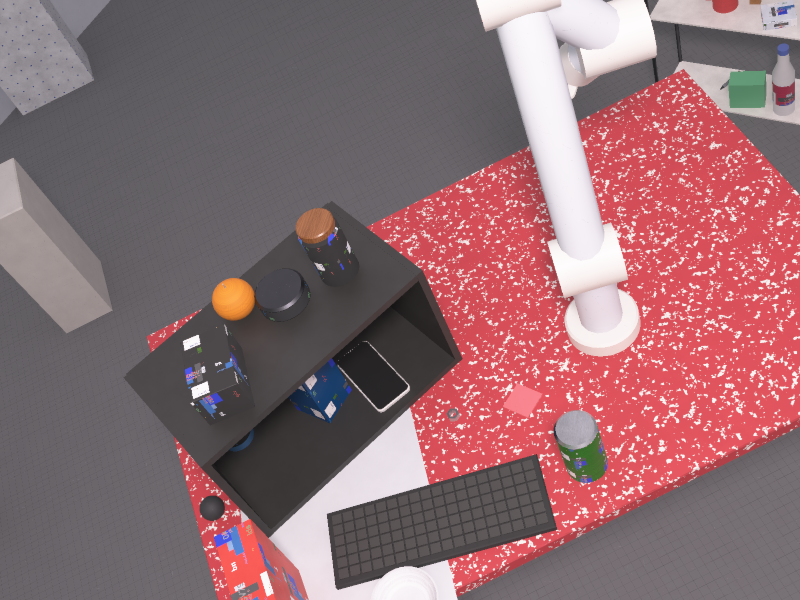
[request] The phone located at (x=373, y=376) from the tile located at (x=522, y=400), distance? A rough figure will do.
[reply] 1 foot
[request] What's the range from the camera to the tile located at (x=522, y=400)? A rough figure will do.
[reply] 6 feet
[request] Tell me if the keyboard would slide into a 0.2 feet opening without touching the sides.
[reply] no
[request] I'm curious how long the keyboard is. A rough figure will do.
[reply] 1 foot
[request] Can you tell me whether the can located at (x=581, y=446) or the phone is closer to the camera?
[reply] the can
[request] Give the depth of the keyboard relative to the camera. A rough figure will do.
[reply] 6 feet
[request] Distance from the can located at (x=581, y=446) to the keyboard located at (x=440, y=521)? A rough figure will do.
[reply] 1 foot
